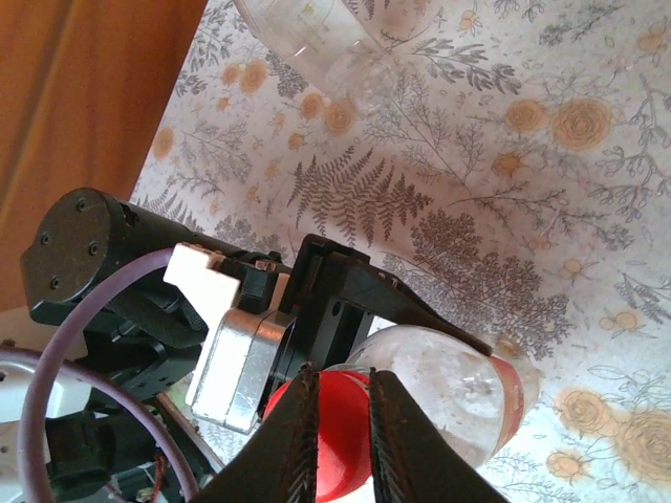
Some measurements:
Which of the small round red plastic cap at (343,455) or the bottle at (320,39) survives longer if the picture is cropped upward from its bottom?
=> The bottle
Using a camera frame where z increases straight out from the lens, is the z value of the small round red plastic cap at (343,455) larger than that of the bottle at (320,39)?
=> No
If the camera's view of one object were obstructed by the other after lining them up, which would be doing the obstructing, the bottle at (320,39) or the small round red plastic cap at (343,455)?
=> The small round red plastic cap
